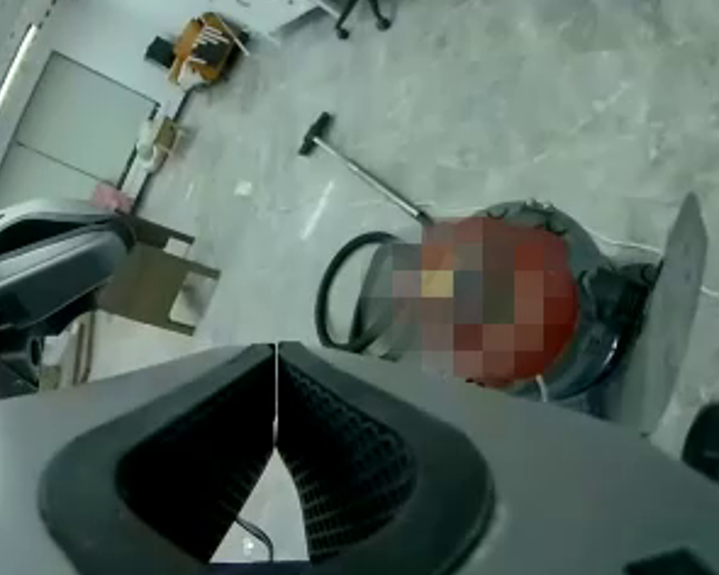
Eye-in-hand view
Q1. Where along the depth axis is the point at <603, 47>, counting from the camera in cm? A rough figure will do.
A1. 81

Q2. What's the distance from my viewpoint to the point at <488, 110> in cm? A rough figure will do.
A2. 107

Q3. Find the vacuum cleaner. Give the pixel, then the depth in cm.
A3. <500, 296>, 49cm

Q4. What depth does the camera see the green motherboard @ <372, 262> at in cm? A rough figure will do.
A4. Not visible

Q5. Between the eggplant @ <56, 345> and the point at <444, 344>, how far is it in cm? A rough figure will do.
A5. Eggplant not found

